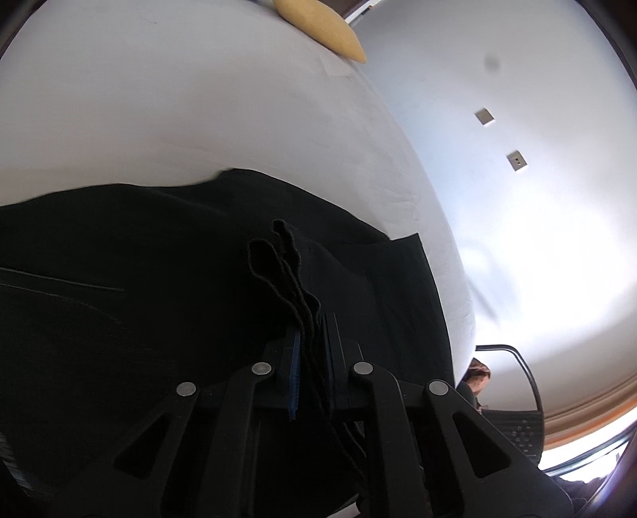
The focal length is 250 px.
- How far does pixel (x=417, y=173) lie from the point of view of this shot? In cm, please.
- 58.5 centimeters.
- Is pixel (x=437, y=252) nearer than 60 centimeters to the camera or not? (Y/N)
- Y.
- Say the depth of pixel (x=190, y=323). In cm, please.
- 13.1 centimeters.
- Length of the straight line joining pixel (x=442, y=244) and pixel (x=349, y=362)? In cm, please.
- 52.8 centimeters.
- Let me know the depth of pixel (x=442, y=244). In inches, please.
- 20.5 inches.
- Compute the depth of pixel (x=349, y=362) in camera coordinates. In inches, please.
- 3.5 inches.
